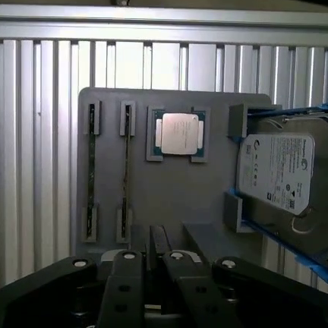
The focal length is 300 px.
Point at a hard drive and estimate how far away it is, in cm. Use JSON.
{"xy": [288, 181], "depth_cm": 22.8}
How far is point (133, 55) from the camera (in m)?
0.325
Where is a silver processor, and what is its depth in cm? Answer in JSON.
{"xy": [178, 133], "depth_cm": 30.8}
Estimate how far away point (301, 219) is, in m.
0.213
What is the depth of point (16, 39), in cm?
32.4
